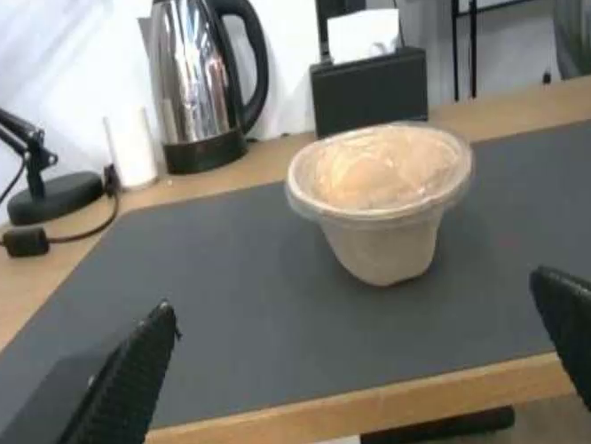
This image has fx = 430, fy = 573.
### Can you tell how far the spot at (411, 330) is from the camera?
27.1 cm

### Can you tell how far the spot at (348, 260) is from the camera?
32.2 cm

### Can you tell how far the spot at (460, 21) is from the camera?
253.3 cm

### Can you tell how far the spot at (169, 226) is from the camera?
53.8 cm

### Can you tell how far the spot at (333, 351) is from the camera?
27.1 cm

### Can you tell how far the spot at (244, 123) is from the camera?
79.7 cm

